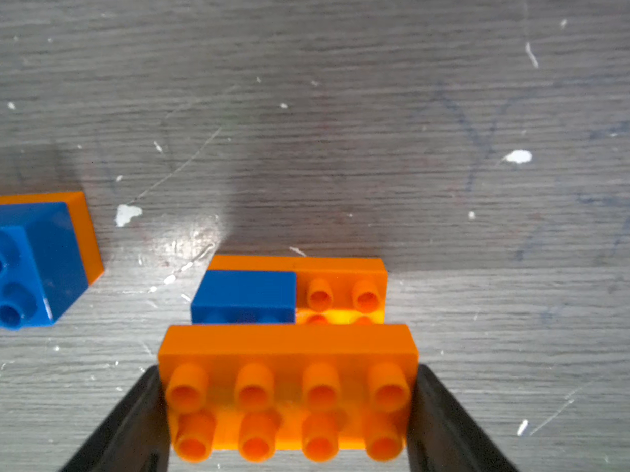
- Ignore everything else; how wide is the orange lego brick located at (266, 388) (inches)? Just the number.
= 1.2
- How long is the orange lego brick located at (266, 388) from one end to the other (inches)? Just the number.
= 2.2
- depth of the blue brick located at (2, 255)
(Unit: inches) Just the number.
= 3.7
